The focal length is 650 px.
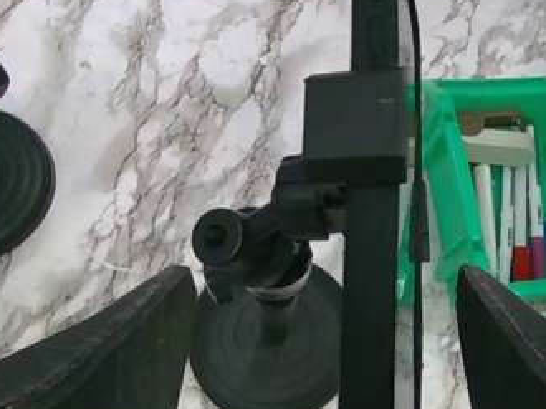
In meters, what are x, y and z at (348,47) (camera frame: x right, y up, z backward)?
(0.062, 0.128, -0.525)

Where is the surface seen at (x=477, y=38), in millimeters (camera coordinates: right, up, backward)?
(174, 141, -535)

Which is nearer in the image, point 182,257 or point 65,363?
point 65,363

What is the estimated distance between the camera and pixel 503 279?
454 mm

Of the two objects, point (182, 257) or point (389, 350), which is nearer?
point (389, 350)

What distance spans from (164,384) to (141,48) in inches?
16.62

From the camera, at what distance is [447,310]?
1.494 ft

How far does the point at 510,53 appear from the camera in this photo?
1.745 ft

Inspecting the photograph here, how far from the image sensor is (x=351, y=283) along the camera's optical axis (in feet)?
0.451

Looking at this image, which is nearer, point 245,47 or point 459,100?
point 459,100

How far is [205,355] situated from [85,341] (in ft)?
1.092

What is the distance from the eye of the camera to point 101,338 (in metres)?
0.103

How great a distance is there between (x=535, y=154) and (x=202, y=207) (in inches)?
9.79

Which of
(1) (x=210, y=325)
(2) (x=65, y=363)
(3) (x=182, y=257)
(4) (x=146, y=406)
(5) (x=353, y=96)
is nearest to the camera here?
(2) (x=65, y=363)

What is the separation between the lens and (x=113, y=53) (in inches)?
20.13

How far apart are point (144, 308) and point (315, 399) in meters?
0.324

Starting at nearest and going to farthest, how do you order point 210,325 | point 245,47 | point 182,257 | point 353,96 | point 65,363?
1. point 65,363
2. point 353,96
3. point 210,325
4. point 182,257
5. point 245,47

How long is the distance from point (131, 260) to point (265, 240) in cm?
26.4

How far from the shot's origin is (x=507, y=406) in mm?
96

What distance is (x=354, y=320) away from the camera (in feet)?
0.445

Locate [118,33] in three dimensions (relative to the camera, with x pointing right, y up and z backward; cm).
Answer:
(-11.8, 13.2, -51.7)

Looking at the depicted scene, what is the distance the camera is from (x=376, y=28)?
15.8cm

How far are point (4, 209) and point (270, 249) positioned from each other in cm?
29.2
